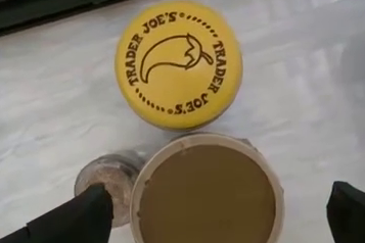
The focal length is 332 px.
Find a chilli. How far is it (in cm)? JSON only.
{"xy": [178, 63], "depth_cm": 12.3}
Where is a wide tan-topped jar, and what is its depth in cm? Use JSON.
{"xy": [206, 206], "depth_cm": 12.7}
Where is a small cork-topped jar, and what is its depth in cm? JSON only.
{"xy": [104, 174], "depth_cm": 17.8}
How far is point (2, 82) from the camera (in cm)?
22.9
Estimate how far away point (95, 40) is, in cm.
23.0
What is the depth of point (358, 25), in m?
0.233
